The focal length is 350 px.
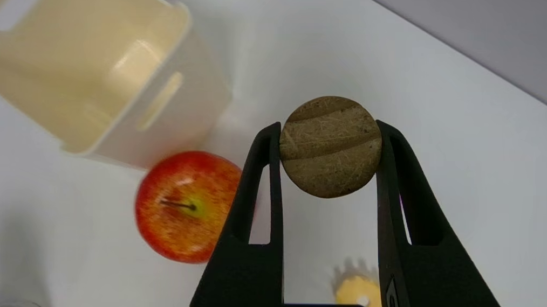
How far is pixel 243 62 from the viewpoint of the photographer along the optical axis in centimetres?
31.7

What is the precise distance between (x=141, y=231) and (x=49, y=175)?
137 mm

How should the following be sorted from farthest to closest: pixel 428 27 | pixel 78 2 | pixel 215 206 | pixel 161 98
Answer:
pixel 428 27
pixel 78 2
pixel 215 206
pixel 161 98

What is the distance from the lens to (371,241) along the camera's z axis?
278 mm

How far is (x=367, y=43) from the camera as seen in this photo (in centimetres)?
30.9

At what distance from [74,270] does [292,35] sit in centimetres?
27.2

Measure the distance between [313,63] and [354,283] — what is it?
0.187 m

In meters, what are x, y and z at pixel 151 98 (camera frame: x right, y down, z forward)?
(-0.068, -0.031, 0.201)

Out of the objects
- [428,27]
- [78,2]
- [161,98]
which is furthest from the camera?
[428,27]

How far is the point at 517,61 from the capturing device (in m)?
0.262

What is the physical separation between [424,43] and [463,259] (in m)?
0.280

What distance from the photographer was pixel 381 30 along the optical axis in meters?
0.309

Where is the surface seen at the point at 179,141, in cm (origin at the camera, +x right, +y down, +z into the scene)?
(-7.0, -0.9, 26.5)

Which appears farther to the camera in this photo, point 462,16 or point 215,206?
point 462,16

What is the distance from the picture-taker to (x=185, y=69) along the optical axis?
0.692 feet

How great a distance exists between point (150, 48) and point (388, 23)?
0.217 meters

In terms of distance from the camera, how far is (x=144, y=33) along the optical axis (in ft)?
1.032

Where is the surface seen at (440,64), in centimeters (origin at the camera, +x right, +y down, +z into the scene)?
(14.7, -7.8, 29.9)

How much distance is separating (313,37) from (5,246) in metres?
0.318

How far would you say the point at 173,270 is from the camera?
0.943 ft

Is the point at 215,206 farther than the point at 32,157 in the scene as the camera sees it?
No

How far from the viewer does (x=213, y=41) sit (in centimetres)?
32.4

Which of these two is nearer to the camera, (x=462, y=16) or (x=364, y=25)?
(x=462, y=16)
